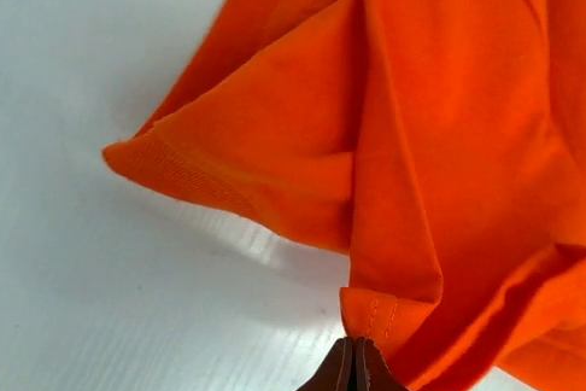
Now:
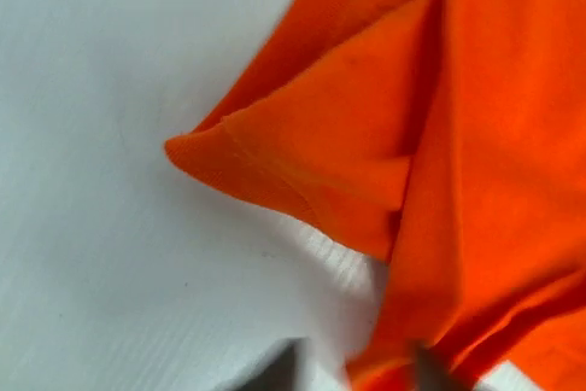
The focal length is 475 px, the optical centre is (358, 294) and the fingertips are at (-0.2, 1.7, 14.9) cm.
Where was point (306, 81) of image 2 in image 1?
[232, 84]
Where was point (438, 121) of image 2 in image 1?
[376, 115]
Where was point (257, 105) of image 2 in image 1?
[185, 109]
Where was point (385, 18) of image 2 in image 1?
[308, 21]
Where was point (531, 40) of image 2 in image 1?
[451, 34]
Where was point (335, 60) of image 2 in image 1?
[260, 63]
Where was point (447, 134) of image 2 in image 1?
[390, 125]
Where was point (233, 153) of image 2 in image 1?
[167, 156]
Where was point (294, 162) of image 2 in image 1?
[229, 161]
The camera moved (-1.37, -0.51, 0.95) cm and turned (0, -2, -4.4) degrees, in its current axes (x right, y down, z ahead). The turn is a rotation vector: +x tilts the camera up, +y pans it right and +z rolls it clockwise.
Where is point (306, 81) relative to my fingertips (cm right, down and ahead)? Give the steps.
Same point in image 1: (232, 84)
Lens distortion: small
Corrected for the turn = (232, 84) rotated by (0, 2, 4.4) degrees = (266, 77)
Shift in x = 266 - 306 = -40 px
Pixels from centre = 266 - 358 = -92 px
Depth = (focal length × move right - pixels from centre × move ahead) / shift = (475 × (-1.37) - (-92) × 0.95) / (-40) = (-650.75 - (-87.4)) / (-40) = -563.35 / (-40) = 14.1 cm
Right of the camera = (x - centre x) × depth / focal length = (306 - 358) × 14.1 / 475 = -1.5 cm
Down from the camera = (y - centre y) × depth / focal length = (81 - 294) × 14.1 / 475 = -6.3 cm
From the fingertips = (right, down, depth) - fingertips = (-1.5, -6.3, 14.1) - (-0.2, 1.7, 14.9) = (-1.3, -8.0, -0.8) cm
Would closing now pinch that exact spot? no
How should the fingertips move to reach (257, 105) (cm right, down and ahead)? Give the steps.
Same point in image 1: (185, 109)
Lens distortion: small
Corrected for the turn = (185, 109) rotated by (0, 2, 4.4) degrees = (218, 99)
Shift in x = 218 - 257 = -39 px
Pixels from centre = 218 - 358 = -140 px
Depth = (focal length × move right - pixels from centre × move ahead) / shift = (475 × (-1.37) - (-140) × 0.95) / (-39) = (-650.75 - (-133)) / (-39) = -517.75 / (-39) = 13.3 cm
Right of the camera = (x - centre x) × depth / focal length = (257 - 358) × 13.3 / 475 = -2.8 cm
Down from the camera = (y - centre y) × depth / focal length = (105 - 294) × 13.3 / 475 = -5.3 cm
From the fingertips = (right, down, depth) - fingertips = (-2.8, -5.3, 13.3) - (-0.2, 1.7, 14.9) = (-2.6, -7.0, -1.6) cm
Would closing now pinch that exact spot? no
